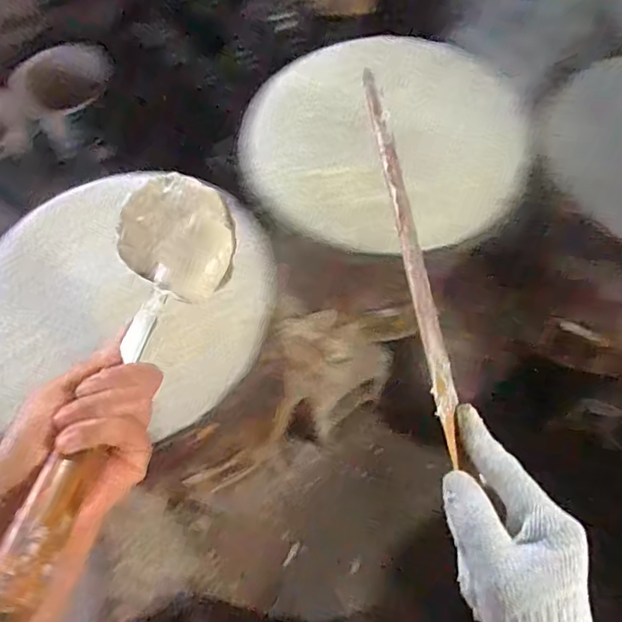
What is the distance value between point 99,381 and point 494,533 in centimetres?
25.7

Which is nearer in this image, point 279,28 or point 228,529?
point 279,28

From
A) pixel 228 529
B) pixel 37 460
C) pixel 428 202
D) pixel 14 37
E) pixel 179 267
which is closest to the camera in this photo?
pixel 37 460

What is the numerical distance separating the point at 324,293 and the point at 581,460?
2.612 ft

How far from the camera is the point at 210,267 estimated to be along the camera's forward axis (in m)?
0.456

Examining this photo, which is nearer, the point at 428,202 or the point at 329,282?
the point at 428,202

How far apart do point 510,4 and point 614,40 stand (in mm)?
215

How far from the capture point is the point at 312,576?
1357mm

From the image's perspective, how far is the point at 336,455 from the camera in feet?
4.663

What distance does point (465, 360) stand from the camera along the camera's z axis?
3.984 feet

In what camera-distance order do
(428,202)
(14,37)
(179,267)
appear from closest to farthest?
1. (179,267)
2. (428,202)
3. (14,37)

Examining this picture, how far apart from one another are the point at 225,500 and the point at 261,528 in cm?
11.9

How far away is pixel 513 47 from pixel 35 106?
4.653ft

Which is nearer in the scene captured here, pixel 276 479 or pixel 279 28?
pixel 279 28

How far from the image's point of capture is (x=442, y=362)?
369 millimetres

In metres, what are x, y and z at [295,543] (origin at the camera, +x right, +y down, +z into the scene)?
(-0.039, 0.597, 1.375)

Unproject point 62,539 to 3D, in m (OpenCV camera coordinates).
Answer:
(-0.122, 0.112, 0.263)

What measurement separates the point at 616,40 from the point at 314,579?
53.86 inches

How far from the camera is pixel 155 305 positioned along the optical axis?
433mm

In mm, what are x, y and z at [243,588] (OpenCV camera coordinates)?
(-168, 686, 1324)

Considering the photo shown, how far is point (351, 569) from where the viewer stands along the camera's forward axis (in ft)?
4.448

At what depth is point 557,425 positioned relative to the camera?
50.96 inches

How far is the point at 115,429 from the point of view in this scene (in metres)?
0.311
